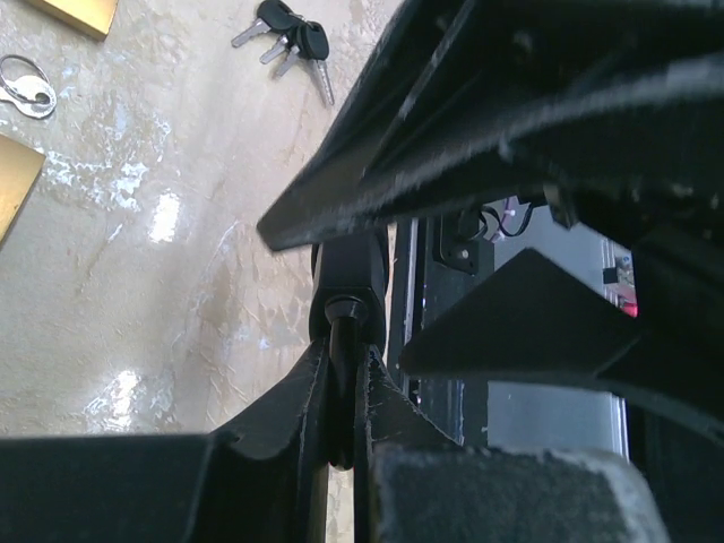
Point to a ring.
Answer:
(28,102)

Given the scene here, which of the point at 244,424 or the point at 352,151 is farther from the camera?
the point at 352,151

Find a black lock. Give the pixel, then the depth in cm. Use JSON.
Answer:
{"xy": [353, 266], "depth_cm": 13.5}

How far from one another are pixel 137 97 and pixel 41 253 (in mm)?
107

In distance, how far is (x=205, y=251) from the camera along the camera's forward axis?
0.275m

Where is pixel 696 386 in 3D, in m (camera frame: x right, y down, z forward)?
(0.100, 0.034, 0.133)

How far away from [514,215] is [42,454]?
577 mm

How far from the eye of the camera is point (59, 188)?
0.731 ft

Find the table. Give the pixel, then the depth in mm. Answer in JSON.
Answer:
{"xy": [170, 317], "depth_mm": 254}

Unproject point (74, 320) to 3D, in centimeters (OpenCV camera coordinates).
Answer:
(-14.9, 2.3, 22.0)

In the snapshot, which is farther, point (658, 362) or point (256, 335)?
point (256, 335)

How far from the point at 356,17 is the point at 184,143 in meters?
0.238

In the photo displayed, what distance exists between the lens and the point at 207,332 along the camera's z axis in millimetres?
269

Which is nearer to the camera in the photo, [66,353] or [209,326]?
[66,353]

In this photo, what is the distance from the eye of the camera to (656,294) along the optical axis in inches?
5.25

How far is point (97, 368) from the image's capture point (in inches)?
8.83

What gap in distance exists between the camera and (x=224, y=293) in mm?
281

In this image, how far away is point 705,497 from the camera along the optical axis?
0.427 metres

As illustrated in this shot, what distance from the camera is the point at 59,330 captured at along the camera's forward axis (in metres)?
0.215

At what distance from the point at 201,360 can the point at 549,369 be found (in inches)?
7.79
